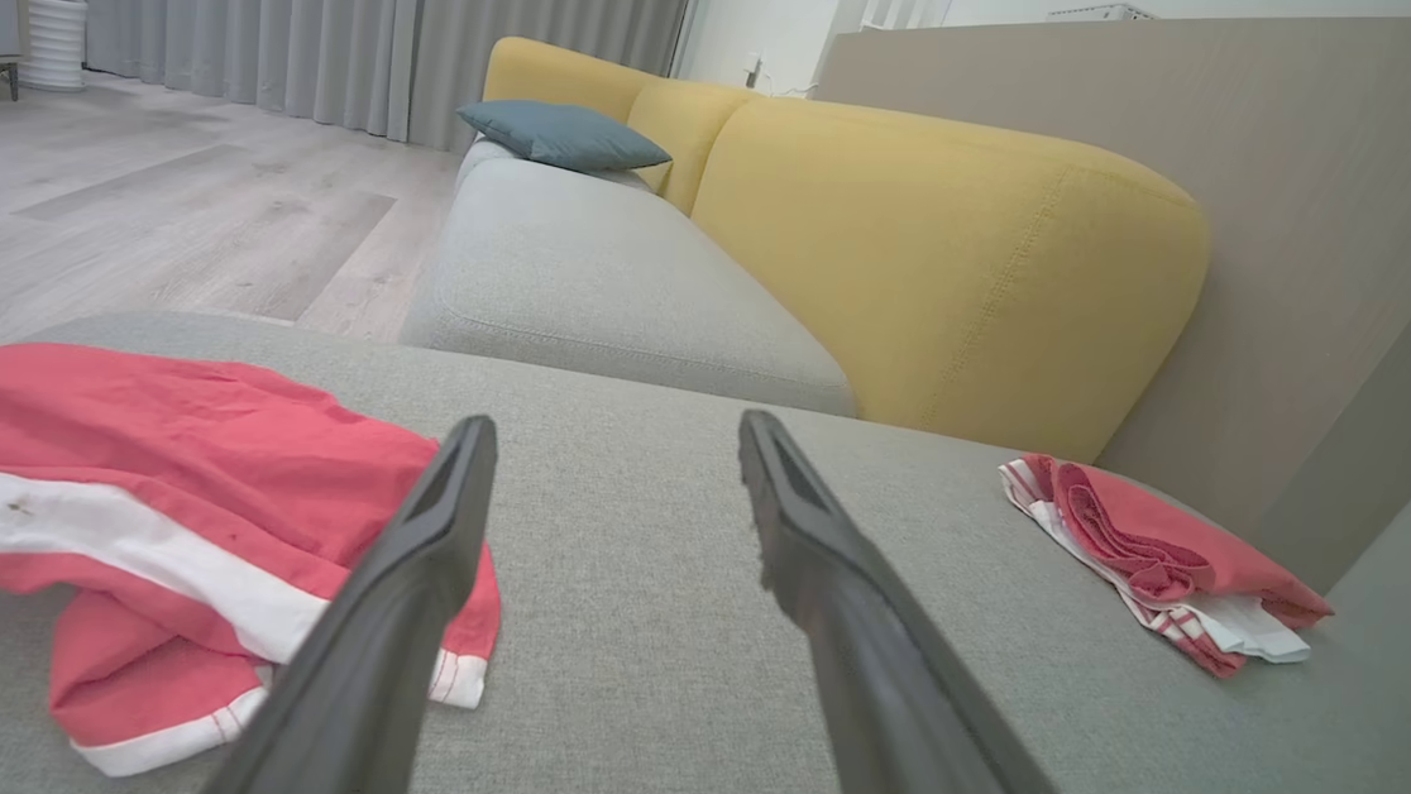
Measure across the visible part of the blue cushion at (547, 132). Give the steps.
Real size ≈ 63.8 cm
Endpoints: (459, 116), (669, 155)
Apparent size = sqrt((669 - 459)^2 + (155 - 116)^2) = 214 px
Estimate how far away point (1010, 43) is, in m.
1.11
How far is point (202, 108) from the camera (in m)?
2.93
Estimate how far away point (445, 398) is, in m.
0.41
